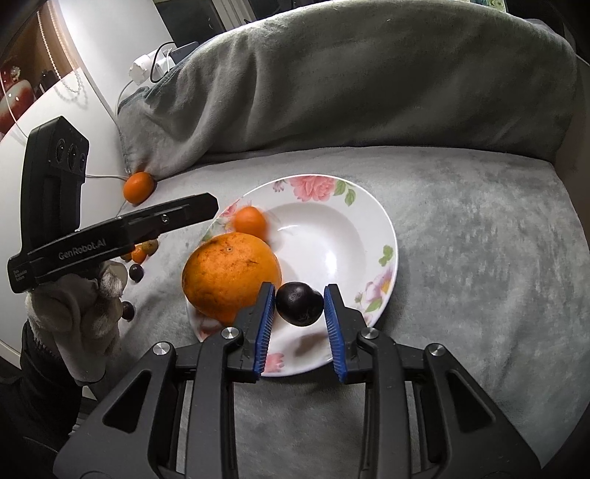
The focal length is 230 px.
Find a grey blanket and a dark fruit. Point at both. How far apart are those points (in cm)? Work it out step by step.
Grey blanket: pixel (455, 300), depth ≈ 13.0 cm
Dark fruit: pixel (299, 305), depth ≈ 11.1 cm
Difference in the image plane ≈ 11.5 cm
Depth difference = 13.0 - 11.1 = 1.9 cm
Total distance = sqrt(difference in the image plane^2 + depth difference^2) = sqrt(11.5^2 + 1.9^2) = 11.7 cm
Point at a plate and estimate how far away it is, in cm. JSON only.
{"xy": [330, 231], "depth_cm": 19.7}
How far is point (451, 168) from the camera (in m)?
0.20
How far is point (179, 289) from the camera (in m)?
0.22
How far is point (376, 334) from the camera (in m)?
0.07
